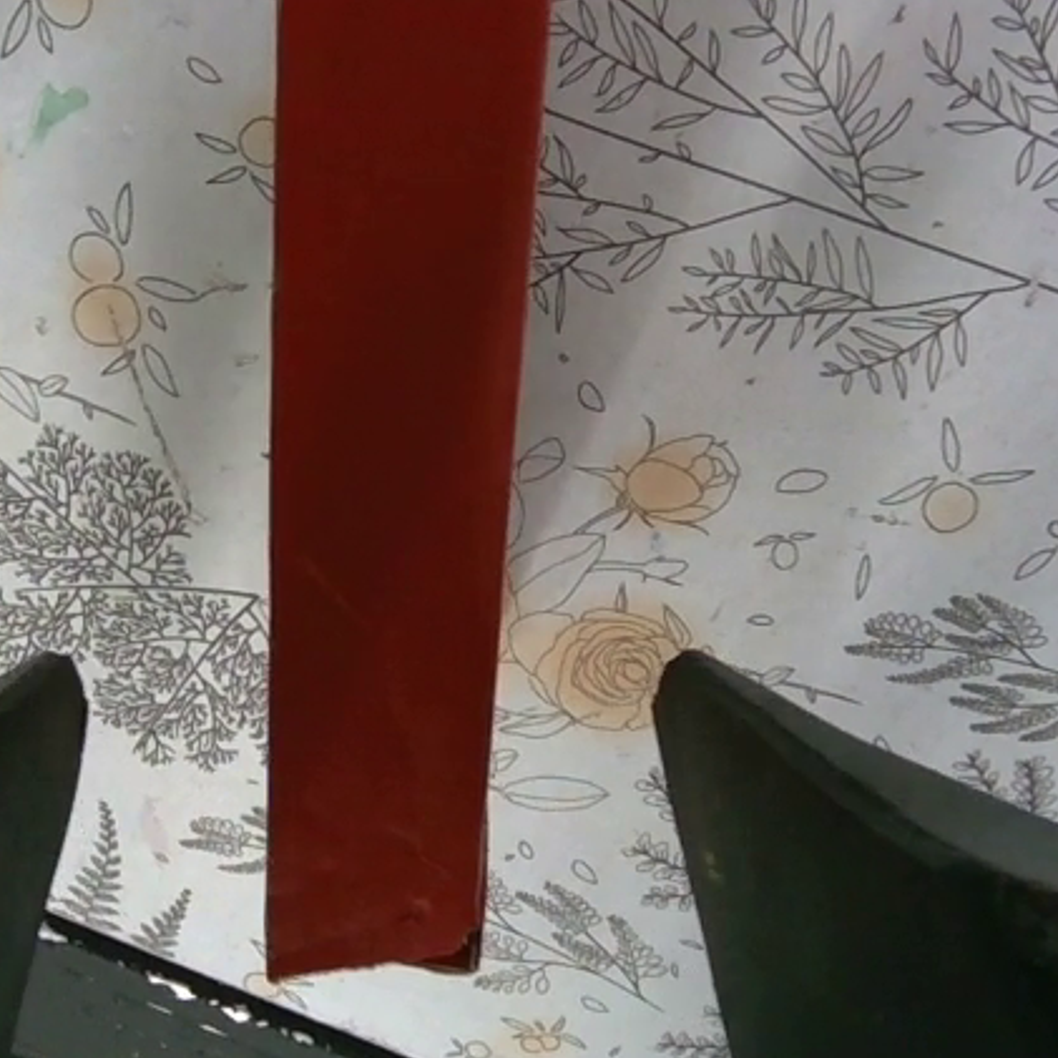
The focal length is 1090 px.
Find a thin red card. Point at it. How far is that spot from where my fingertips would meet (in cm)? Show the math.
Where the fingertips would meet: at (368, 676), depth ≈ 14.9 cm
Thin red card: at (413, 21), depth ≈ 9.2 cm
Forward = object depth - fingertip depth = 9.2 - 14.9 = -5.7 cm
Right of the fingertips ≈ 0.4 cm
Down from the fingertips ≈ -6.3 cm
Straight-line distance = sqrt(forward^2 + right^2 + down^2) = sqrt((-5.7)^2 + 0.4^2 + (-6.3)^2) = 8.5 cm
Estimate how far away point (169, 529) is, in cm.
20.9
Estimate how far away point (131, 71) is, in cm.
17.7
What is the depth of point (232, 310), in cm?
19.1
